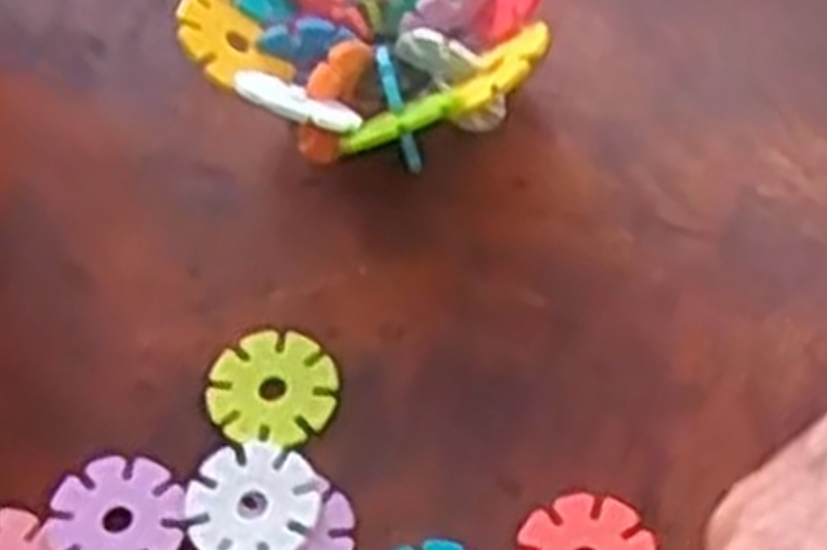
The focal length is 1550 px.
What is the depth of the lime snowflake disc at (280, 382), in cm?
37.7
